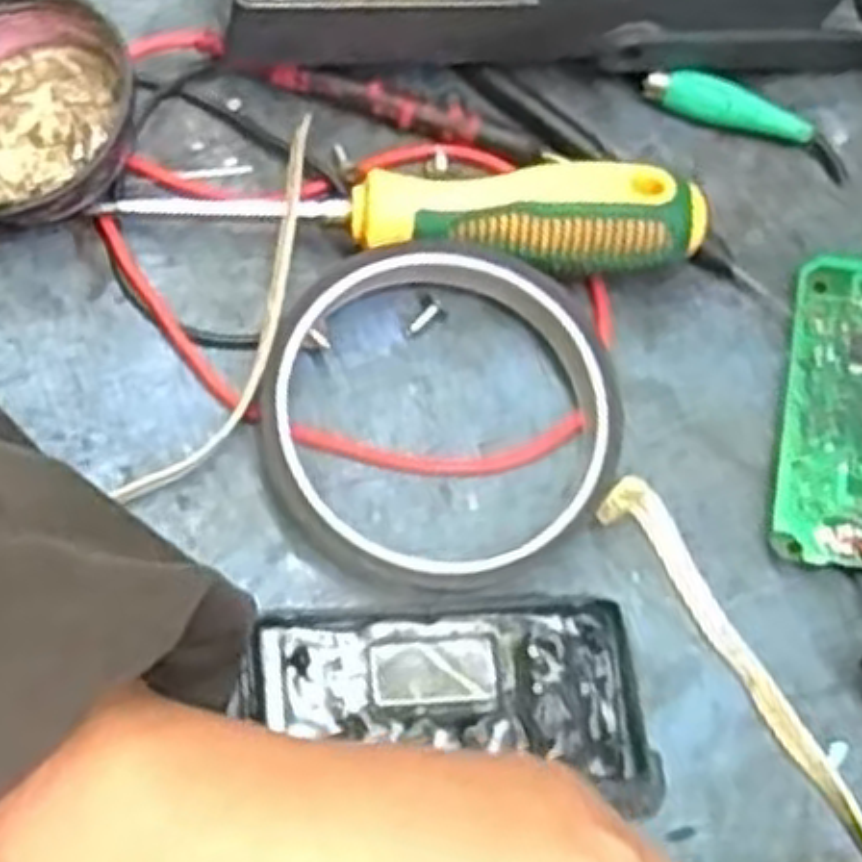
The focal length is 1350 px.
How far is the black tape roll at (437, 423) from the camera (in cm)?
34.0
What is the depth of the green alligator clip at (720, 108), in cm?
37.4
